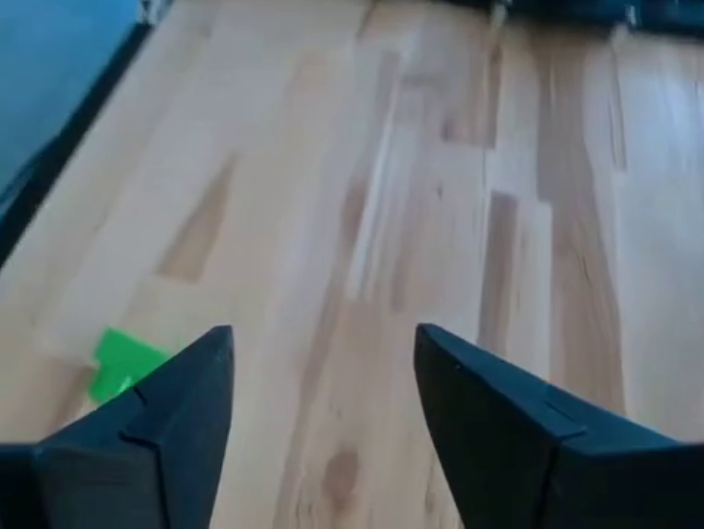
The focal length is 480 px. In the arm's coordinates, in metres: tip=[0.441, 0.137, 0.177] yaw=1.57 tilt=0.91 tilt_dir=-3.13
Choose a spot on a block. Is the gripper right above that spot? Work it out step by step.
Block: pixel (124, 363)
Where the gripper would land: (307, 471)
Error right in the picture ≈ -0.100 m
Error up in the picture ≈ 0.050 m
Picture right, in the arm's axes = (cos(yaw), sin(yaw)) = (cos(1.57), sin(1.57)) = (0.001, 1.000)
Picture up, in the arm's axes = (-sin(yaw), cos(yaw)) = (-1.000, 0.001)
Move = error right × picture right + error up × picture up = -0.100 × (0.001, 1.000) + 0.050 × (-1.000, 0.001) = (-0.050, -0.100) m
New position = tip + move = (0.441, 0.137) + (-0.050, -0.100) = (0.391, 0.037) m
Length of the move = √((-0.050)² + (-0.100)²) = 0.112 m
Lined up (within 0.02 m)? 0.112 ≥ 0.02, so no
